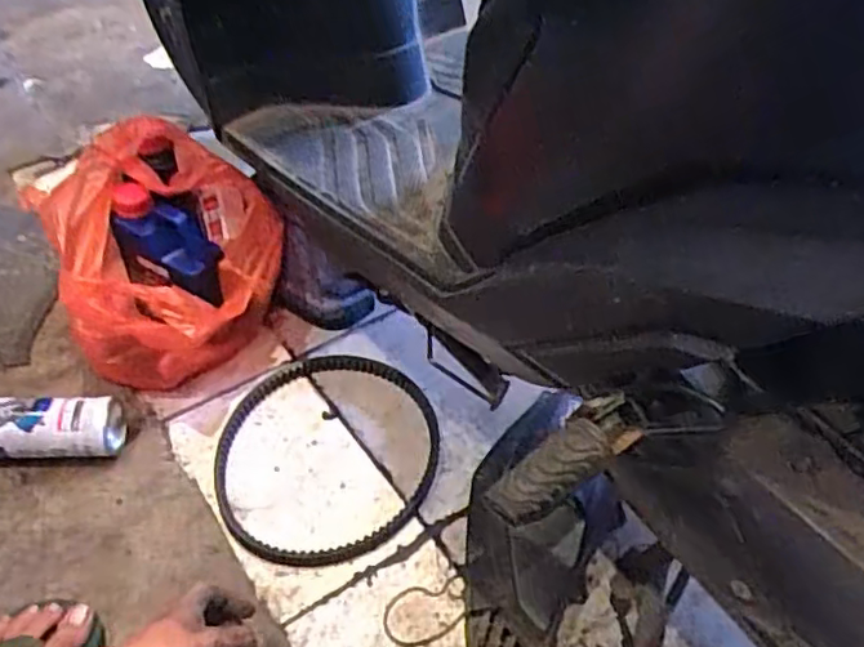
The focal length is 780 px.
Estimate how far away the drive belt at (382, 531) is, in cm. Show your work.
Endpoints: (213, 461), (438, 461)
True size ~ 26.0 cm
Size in pixels = 438 - 213 = 225 px
Distance = focal length * true size / size in pixels = 780 * 26.0 / 225 = 90.1 cm
